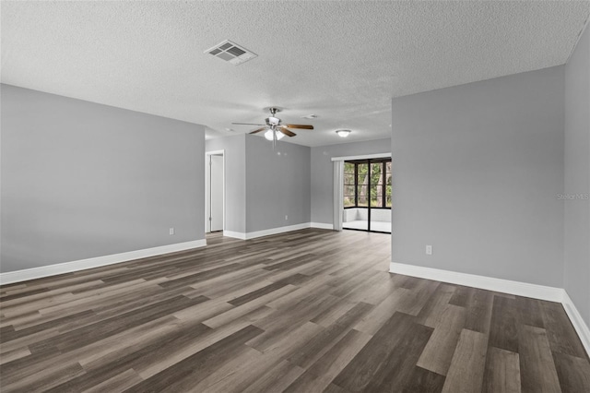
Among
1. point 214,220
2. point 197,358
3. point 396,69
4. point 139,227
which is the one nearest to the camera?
point 197,358

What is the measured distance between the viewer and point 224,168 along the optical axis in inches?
286

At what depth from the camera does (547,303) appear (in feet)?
9.74

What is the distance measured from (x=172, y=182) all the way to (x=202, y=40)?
346 cm

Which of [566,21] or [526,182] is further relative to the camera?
[526,182]

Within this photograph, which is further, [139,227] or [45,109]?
[139,227]

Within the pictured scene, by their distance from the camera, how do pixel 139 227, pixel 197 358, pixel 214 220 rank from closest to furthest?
pixel 197 358 < pixel 139 227 < pixel 214 220

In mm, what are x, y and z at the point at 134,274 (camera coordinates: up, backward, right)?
(-1142, -4000, -2359)

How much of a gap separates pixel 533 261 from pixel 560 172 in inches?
41.1

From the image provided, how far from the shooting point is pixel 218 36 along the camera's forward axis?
2490 mm

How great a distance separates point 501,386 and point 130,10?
3728mm

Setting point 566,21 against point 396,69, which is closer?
point 566,21

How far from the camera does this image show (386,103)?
4.43 m

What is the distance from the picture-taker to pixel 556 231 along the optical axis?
9.95 feet

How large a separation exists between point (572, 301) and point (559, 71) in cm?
245

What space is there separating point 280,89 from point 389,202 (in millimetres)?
6744

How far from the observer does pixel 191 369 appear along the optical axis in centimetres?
187

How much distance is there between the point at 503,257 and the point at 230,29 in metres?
3.91

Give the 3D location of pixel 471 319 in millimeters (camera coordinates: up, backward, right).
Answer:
(-1180, -2615, 1693)

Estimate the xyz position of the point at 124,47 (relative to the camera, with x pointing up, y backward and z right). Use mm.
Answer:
(1469, -2691, -1678)

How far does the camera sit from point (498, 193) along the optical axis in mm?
3342

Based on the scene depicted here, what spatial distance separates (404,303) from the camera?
9.78 ft

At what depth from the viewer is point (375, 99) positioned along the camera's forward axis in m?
4.22
